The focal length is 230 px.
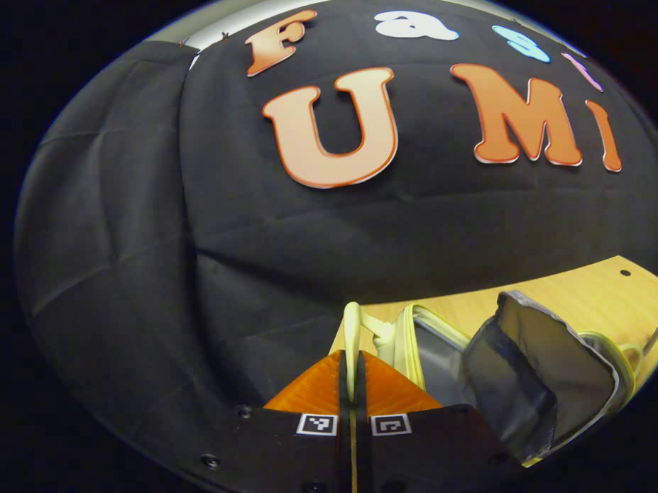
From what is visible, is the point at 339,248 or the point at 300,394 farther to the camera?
the point at 339,248

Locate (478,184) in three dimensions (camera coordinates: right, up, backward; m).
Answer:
(0.344, 0.171, -0.427)

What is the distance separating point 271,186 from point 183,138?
0.393 m

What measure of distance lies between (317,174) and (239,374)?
2.387ft

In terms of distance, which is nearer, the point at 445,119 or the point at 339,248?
the point at 445,119

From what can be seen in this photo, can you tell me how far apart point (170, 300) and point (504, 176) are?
947mm

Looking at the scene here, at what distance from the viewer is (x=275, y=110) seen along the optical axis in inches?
18.61

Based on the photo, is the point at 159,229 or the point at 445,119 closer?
the point at 445,119

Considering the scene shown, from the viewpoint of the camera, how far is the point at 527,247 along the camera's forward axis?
45.0cm

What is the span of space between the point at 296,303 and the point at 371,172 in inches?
18.84

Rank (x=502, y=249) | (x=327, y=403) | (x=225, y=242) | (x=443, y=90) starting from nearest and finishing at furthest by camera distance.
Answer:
(x=327, y=403) → (x=443, y=90) → (x=502, y=249) → (x=225, y=242)

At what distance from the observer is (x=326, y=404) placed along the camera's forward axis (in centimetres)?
7.4

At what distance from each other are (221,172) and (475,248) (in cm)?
72.5

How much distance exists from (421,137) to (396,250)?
1.041 feet

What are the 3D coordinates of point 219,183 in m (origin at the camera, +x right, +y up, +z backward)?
(-0.312, 0.202, -0.569)

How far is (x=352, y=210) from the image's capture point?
0.531 metres

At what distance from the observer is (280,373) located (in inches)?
23.54

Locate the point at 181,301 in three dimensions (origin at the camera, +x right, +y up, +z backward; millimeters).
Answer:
(-436, -174, -545)

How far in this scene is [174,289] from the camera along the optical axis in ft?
1.750

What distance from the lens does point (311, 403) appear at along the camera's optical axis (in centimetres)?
7.4

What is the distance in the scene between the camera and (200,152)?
0.549m

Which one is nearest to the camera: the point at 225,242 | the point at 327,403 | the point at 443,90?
the point at 327,403

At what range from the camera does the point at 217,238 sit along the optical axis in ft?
2.030
